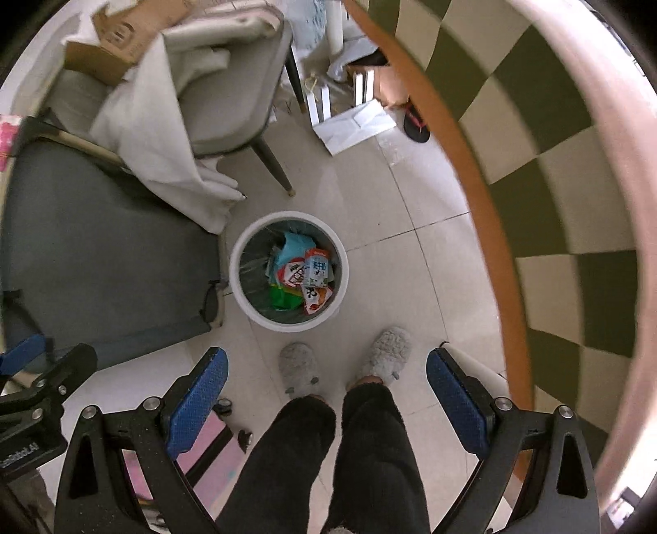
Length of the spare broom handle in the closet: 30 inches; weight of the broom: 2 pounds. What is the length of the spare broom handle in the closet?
The spare broom handle is 30 inches long.
Could you figure out which of the white round trash bin seen at (242, 284) and pixel (383, 365) is farther away?
pixel (383, 365)
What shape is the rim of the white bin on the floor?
Round, like a circle
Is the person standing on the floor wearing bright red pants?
No, the pants are dark.
What is the distance between the camera and pixel (411, 113)? (Unit: centimeters) No need to be exact.
70
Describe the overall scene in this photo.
The view looks down at a light tiled floor where a person in dark pants and fuzzy grey footwear stands near a white bin holding colorful packages. Grey chairs, one draped with a pale cloth, are on the left, and a green and cream checkered surface curves along the right. Black gripper parts with blue pads reach in from the lower left and lower right.
